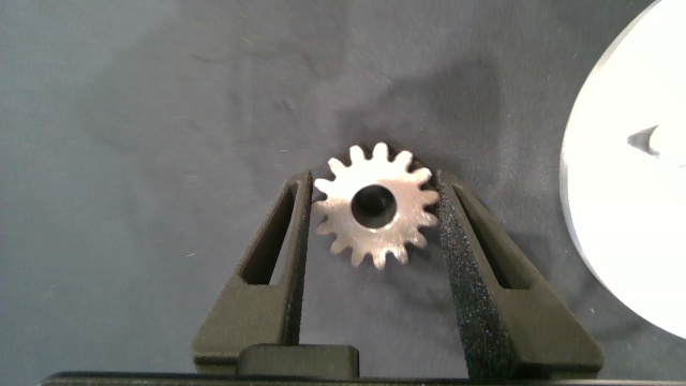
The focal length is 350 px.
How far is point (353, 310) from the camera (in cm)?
14.9
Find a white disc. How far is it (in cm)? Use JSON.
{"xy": [622, 204], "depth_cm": 12.0}
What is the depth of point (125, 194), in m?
0.151
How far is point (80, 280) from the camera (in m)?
0.163
